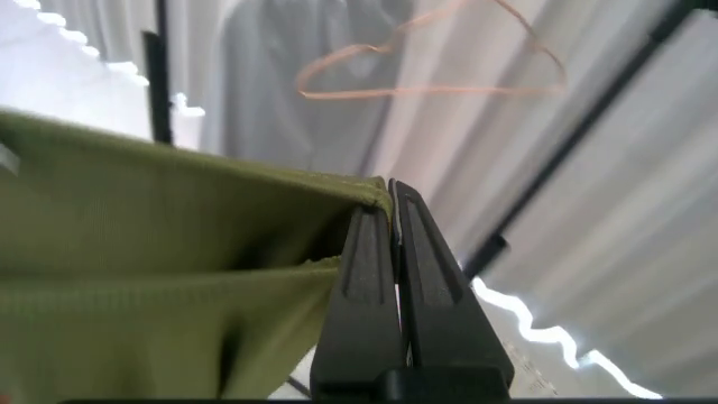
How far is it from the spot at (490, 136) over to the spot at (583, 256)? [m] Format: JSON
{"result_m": 0.51}
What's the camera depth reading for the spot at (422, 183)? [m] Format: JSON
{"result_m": 1.34}
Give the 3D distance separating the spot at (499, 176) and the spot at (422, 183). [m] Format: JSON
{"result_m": 0.27}
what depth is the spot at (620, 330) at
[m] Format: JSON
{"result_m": 1.22}
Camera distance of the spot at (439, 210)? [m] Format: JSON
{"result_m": 1.36}
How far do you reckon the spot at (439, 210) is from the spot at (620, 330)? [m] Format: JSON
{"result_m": 0.73}
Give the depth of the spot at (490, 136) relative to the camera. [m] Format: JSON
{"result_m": 1.13}
